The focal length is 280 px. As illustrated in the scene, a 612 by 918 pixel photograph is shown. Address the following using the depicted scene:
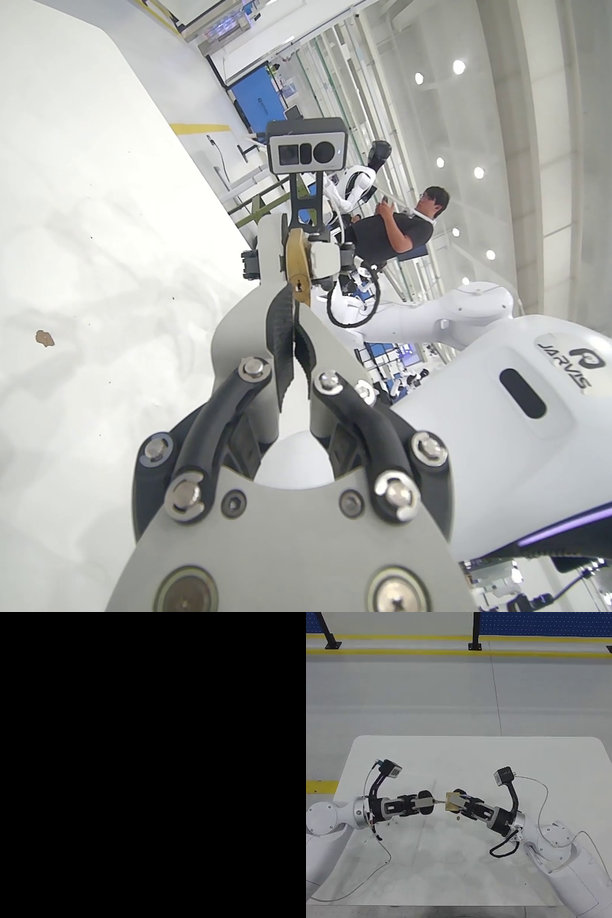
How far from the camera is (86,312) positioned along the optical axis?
0.238 m

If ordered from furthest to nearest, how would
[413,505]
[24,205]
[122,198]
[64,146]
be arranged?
[122,198]
[64,146]
[24,205]
[413,505]

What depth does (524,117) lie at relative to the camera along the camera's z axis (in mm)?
3283

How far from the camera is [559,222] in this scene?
365.1 cm

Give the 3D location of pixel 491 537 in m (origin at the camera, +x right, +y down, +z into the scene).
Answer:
(0.210, 0.261, 0.291)

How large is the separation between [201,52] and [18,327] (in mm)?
6349

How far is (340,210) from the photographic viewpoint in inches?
98.31

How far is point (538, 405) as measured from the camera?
295 mm

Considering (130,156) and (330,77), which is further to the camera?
(330,77)

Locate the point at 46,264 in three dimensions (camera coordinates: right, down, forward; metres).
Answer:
(-0.218, -0.035, 0.219)

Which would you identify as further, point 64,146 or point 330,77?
point 330,77

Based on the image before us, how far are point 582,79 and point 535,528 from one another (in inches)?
173.08

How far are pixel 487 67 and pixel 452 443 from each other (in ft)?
16.250

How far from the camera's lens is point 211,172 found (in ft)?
9.342

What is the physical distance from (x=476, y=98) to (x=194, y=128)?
3832 mm

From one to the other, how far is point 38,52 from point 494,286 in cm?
79.0

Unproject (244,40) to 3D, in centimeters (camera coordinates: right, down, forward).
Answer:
(-104.1, -454.0, 450.6)

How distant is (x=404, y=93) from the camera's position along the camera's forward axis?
4.813 m

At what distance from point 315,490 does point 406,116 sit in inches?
249.06

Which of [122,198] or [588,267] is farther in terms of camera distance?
[588,267]

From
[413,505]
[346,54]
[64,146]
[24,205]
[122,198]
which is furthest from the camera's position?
[346,54]

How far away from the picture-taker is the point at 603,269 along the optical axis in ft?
10.958

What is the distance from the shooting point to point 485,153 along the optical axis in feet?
13.350
